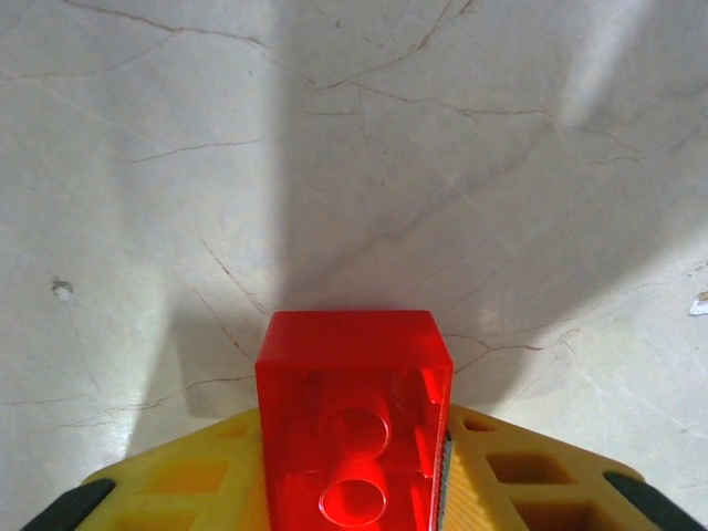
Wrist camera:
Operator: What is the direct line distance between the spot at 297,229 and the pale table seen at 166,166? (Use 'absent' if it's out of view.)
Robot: About 2.7 cm, straight-line.
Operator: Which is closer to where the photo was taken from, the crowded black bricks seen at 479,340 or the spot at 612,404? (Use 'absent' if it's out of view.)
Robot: absent
